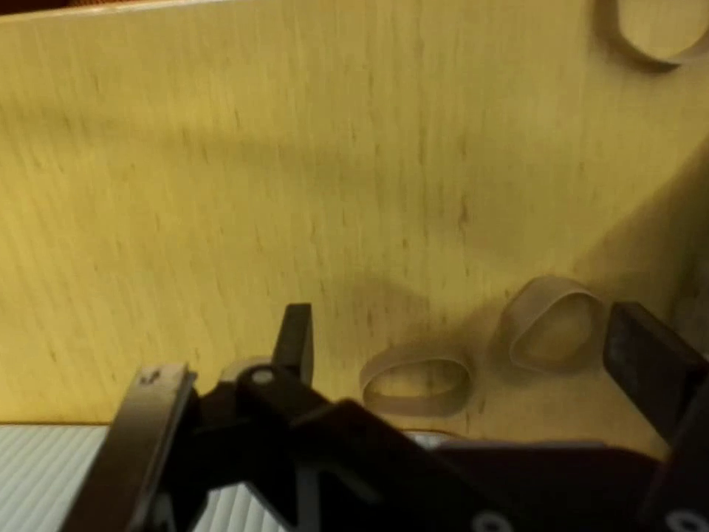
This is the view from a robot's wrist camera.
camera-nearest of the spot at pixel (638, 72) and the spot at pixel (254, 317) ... the spot at pixel (638, 72)
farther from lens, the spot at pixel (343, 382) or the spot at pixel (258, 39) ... the spot at pixel (343, 382)
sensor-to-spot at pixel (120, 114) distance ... 0.20 m
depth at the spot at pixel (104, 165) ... 0.20 m
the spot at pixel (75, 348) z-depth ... 0.24 m
